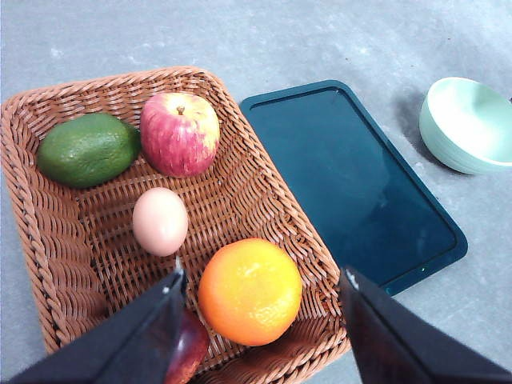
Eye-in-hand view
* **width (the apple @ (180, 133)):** 2.6 inches
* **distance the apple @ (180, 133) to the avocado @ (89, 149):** 2.9 inches
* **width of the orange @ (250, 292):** 2.9 inches
